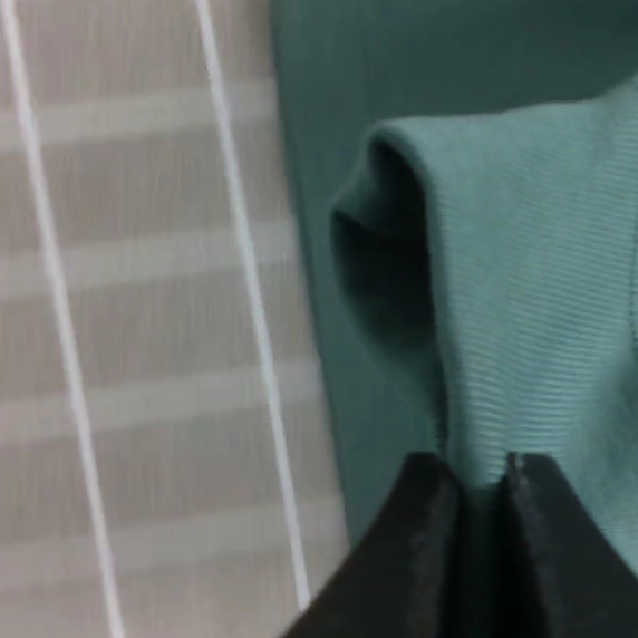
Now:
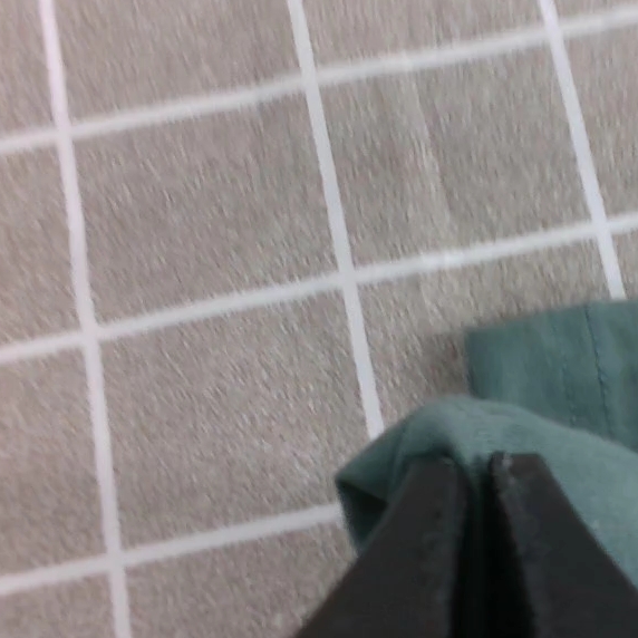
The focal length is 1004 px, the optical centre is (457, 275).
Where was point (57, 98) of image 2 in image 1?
out of view
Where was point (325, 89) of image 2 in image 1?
out of view
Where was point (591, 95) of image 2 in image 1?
out of view
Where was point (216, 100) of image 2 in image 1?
out of view
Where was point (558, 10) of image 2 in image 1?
out of view
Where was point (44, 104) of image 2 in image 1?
out of view
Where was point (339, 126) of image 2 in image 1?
out of view
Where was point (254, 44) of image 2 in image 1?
out of view
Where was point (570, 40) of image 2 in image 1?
out of view
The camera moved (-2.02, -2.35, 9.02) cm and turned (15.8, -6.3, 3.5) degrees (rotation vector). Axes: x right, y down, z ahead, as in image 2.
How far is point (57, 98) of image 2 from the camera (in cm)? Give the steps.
In image 1: out of view, so can't triangulate
Depth by eye ≈ 19.9 cm
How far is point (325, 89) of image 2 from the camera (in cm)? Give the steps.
In image 1: out of view, so can't triangulate
Depth by eye ≈ 19.7 cm
